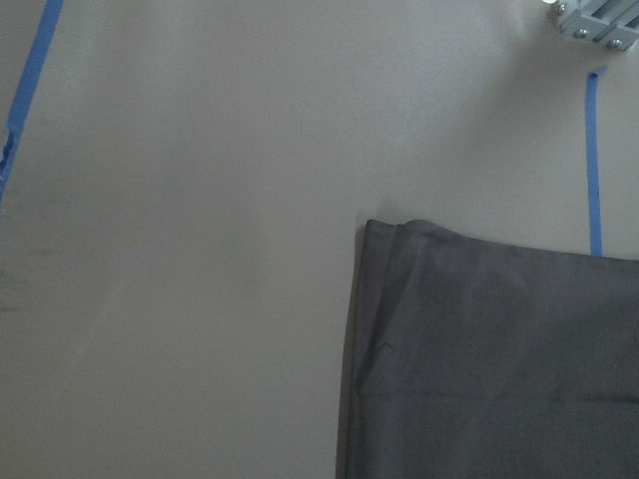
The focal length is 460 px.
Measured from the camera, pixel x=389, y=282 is 0.300 meters away.
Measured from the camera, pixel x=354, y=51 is 0.337 meters away.
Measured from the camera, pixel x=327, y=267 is 0.295 meters away.
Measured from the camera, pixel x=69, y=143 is 0.278 meters away.
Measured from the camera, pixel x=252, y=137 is 0.304 meters away.
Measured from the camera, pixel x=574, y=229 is 0.342 meters away.
